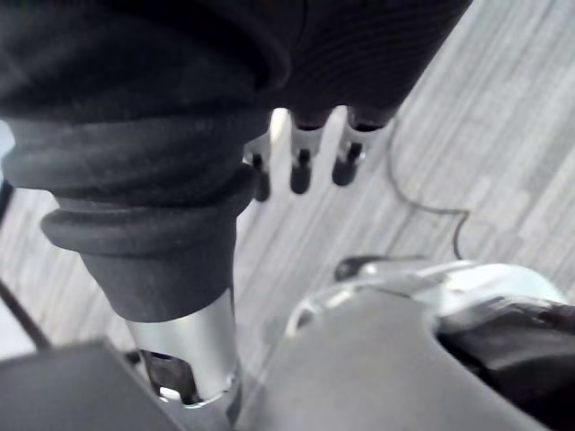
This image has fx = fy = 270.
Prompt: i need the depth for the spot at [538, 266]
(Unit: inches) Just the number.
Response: 18.5

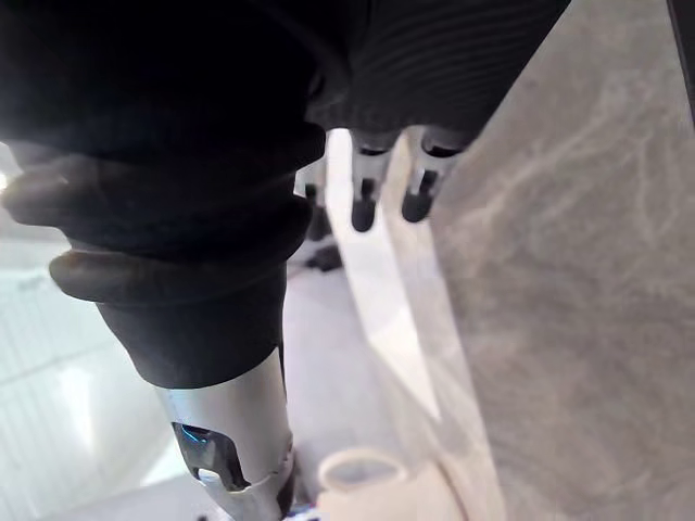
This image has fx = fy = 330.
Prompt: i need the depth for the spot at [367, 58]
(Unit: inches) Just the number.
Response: 2.4

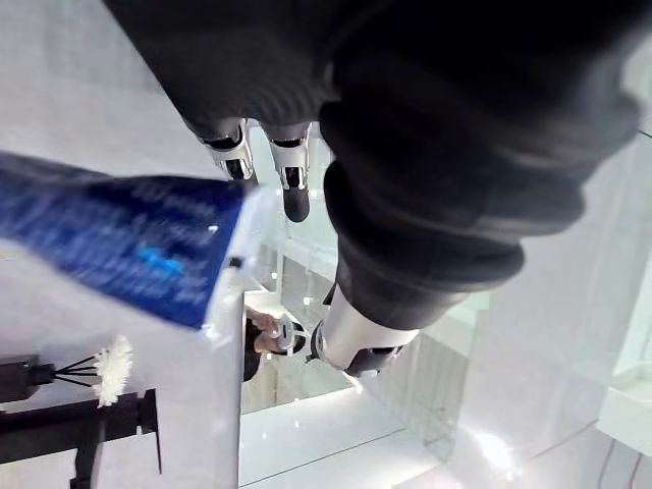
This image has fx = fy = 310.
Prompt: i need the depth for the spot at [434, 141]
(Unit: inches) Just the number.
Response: 2.8

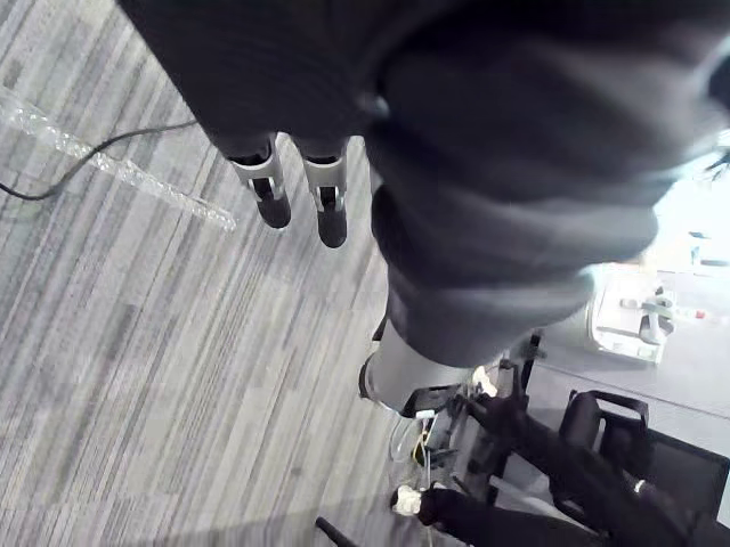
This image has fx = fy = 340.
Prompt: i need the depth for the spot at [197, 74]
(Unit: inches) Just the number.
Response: 2.6

